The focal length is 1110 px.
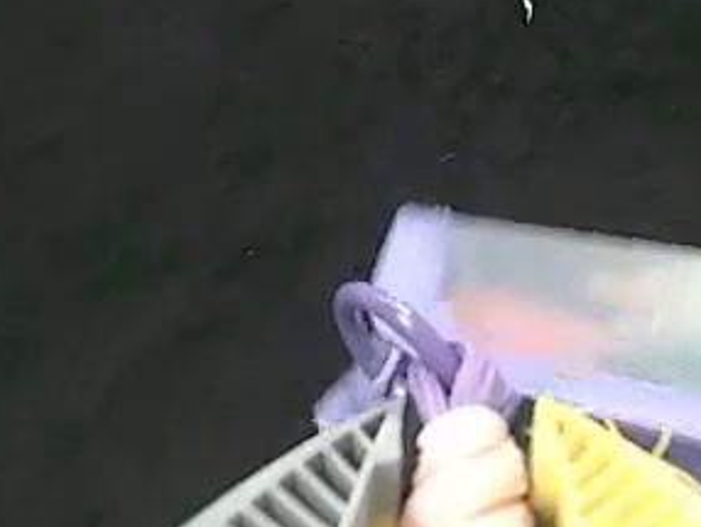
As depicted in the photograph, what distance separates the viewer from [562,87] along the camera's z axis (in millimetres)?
292

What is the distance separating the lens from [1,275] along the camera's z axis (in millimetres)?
290

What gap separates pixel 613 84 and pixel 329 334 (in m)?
0.100

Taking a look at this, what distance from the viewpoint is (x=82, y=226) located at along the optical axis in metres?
0.292

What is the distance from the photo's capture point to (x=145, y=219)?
29.2cm

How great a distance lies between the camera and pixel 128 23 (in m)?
0.309

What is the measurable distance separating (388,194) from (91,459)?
0.093m

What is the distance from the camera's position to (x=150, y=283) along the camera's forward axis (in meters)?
0.286

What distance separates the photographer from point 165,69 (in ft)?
0.997

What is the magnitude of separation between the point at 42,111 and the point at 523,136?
12.7 centimetres

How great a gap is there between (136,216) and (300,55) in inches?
2.38

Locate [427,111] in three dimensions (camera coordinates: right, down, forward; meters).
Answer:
(0.020, -0.040, 0.293)

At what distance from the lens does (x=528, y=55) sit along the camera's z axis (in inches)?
11.65

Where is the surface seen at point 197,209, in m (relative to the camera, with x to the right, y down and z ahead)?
(-0.039, -0.014, 0.291)

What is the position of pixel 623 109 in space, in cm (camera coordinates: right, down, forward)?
(7.2, -4.1, 28.8)

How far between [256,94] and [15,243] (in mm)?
70

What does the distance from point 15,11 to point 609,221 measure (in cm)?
17.1

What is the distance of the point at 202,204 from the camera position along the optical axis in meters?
0.291
